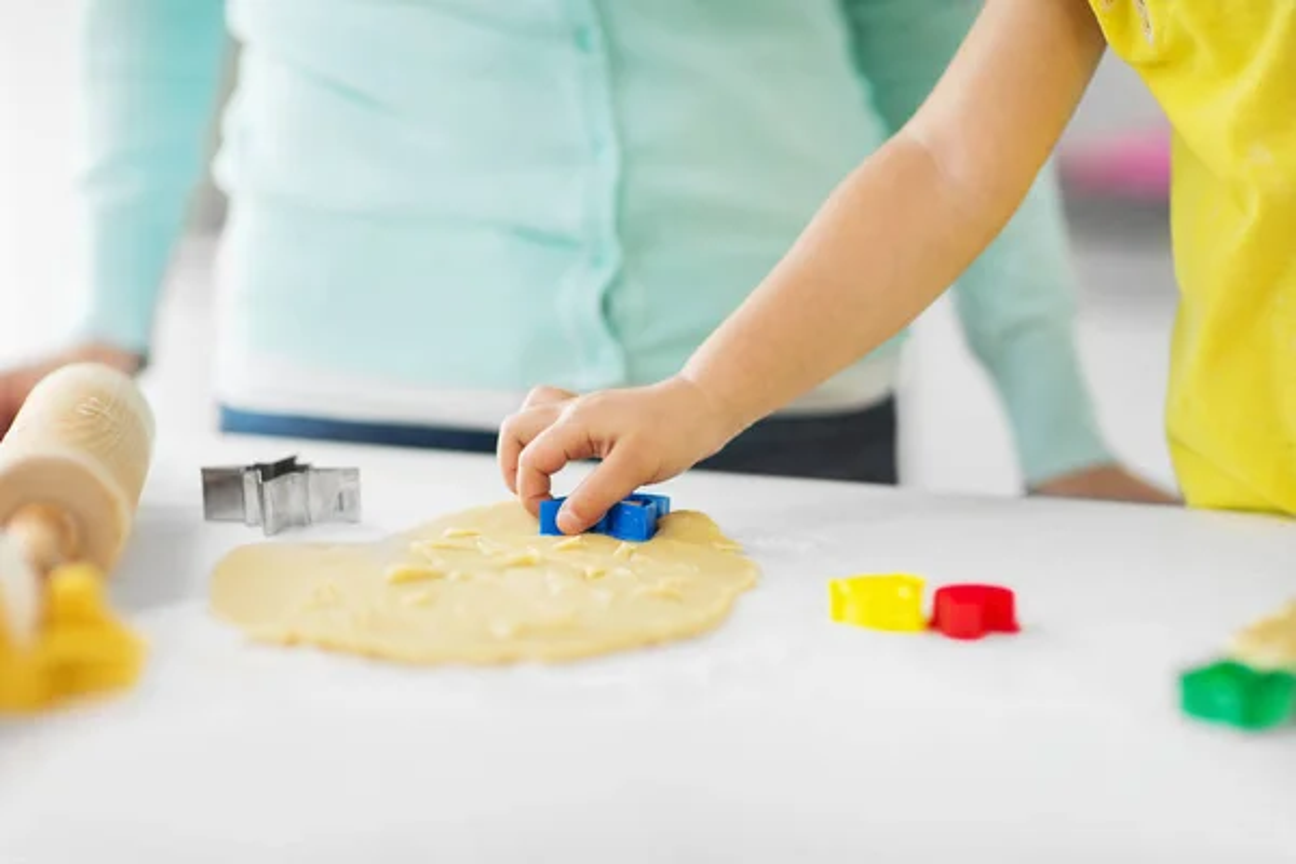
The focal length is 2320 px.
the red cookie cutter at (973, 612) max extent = 3.5 cm.
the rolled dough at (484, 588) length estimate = 23.1 cm.
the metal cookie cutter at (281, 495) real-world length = 7.5 cm.
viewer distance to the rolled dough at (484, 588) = 99.1 cm.
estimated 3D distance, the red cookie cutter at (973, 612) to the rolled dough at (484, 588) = 20.7 cm.
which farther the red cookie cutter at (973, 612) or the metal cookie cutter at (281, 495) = The metal cookie cutter.
